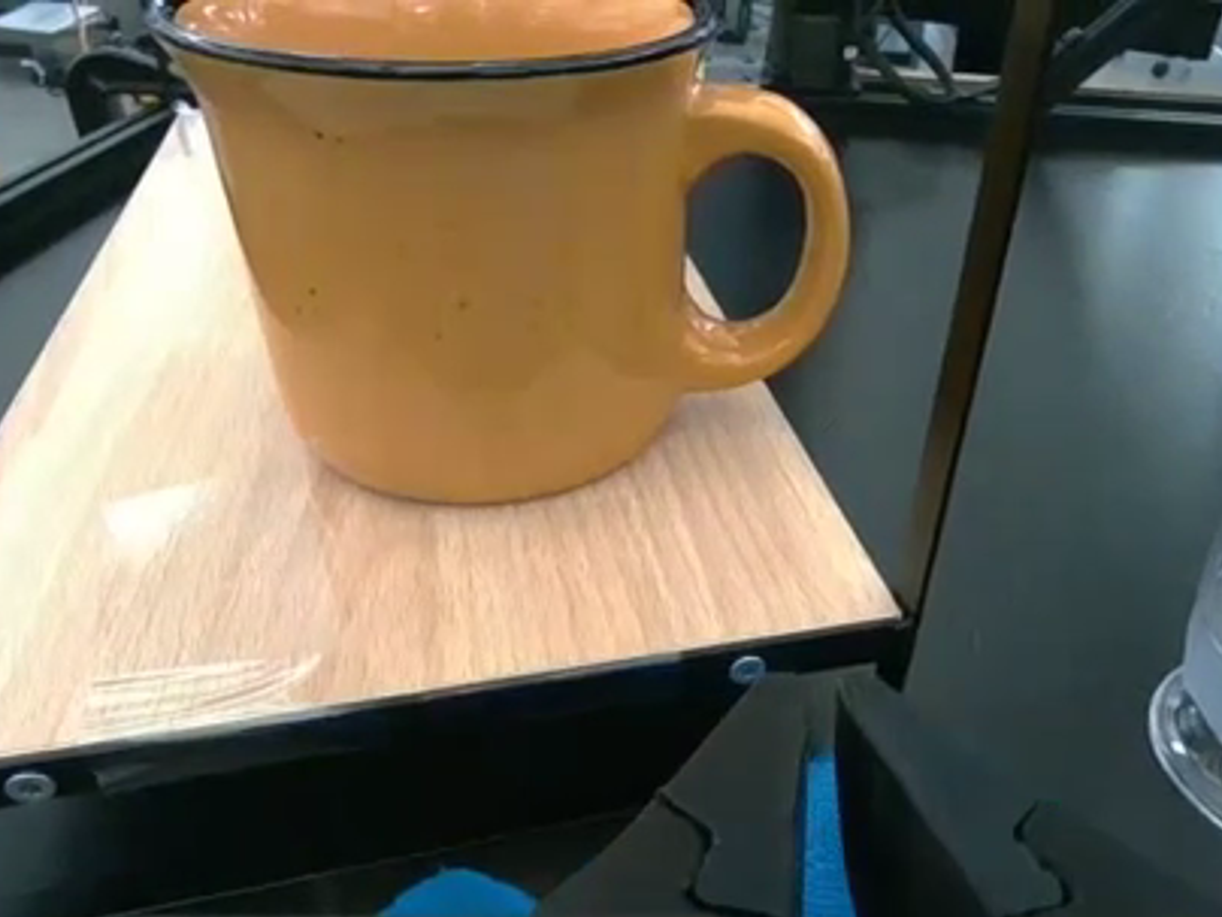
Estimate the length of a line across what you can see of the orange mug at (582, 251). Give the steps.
True span ~ 12.8 cm
Opposite edges: (243, 251), (848, 251)
Span in pixels = 848 - 243 = 605 px
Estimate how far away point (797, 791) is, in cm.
7.6
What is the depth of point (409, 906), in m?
0.172
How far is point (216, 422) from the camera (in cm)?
24.5
